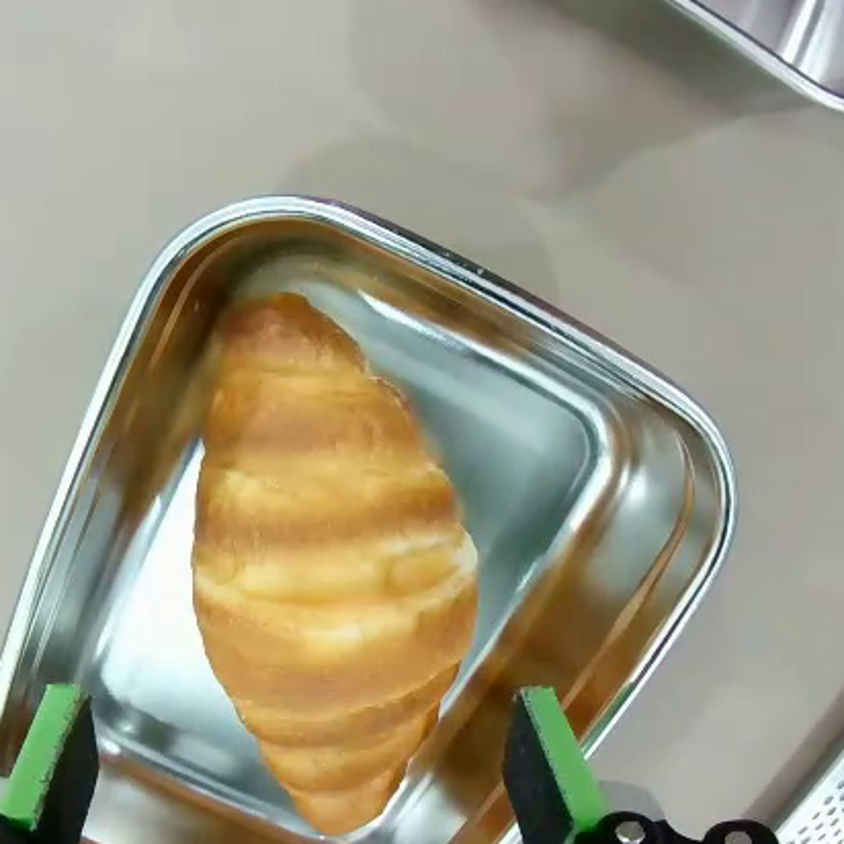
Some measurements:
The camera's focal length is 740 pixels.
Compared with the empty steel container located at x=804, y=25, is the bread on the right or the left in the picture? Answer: Left.
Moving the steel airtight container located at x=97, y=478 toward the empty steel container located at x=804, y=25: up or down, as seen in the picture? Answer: Up.
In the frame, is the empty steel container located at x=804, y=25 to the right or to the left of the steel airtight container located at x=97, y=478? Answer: Right.
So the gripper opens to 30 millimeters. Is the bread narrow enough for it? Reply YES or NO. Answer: NO.
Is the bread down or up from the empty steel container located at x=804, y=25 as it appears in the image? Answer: Down.
